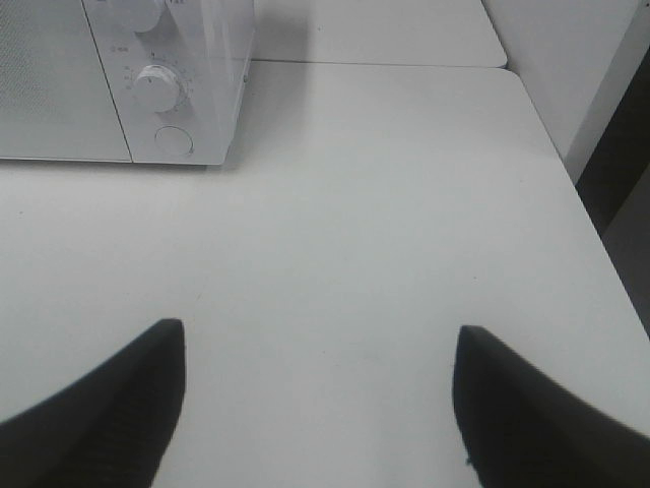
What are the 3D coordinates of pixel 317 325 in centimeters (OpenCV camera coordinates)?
(-0.6, 7.5, 38.2)

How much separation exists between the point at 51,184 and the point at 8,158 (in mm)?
44

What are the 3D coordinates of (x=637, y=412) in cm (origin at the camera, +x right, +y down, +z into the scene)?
(20.7, 12.3, 34.0)

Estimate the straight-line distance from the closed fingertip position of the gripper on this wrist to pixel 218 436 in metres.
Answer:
0.24

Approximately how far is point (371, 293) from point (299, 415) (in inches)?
4.39

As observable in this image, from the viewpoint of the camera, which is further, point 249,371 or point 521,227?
point 521,227

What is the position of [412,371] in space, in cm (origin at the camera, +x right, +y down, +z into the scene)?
(6.1, 10.1, 35.6)

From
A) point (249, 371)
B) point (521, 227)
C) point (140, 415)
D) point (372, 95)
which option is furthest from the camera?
point (372, 95)

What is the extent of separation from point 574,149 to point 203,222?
14.69 inches

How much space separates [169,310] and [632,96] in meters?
0.46

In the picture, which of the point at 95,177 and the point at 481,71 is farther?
the point at 481,71

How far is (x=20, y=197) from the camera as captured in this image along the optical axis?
0.48 meters

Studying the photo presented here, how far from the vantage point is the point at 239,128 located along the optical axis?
1.816 ft

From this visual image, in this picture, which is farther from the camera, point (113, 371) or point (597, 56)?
point (597, 56)

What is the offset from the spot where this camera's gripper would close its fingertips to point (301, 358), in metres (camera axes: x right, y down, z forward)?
(-0.017, 0.063, 0.243)

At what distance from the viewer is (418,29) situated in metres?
0.70

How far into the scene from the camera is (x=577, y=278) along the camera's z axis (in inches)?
16.41

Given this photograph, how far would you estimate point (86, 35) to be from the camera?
1.302ft

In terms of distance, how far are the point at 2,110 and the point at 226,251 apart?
229 millimetres

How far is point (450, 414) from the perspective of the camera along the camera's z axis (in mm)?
335

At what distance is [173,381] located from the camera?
0.341ft

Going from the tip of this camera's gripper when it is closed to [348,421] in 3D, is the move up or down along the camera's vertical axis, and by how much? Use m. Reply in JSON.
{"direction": "down", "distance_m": 0.095}

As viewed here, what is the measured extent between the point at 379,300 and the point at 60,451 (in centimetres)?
34.6

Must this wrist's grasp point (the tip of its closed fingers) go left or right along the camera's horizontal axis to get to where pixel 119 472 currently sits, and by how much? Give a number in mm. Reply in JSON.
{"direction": "left", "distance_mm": 30}

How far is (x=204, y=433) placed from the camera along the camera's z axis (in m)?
0.33

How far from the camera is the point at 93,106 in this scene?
44.6cm

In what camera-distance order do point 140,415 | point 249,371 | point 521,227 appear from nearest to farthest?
point 140,415, point 249,371, point 521,227
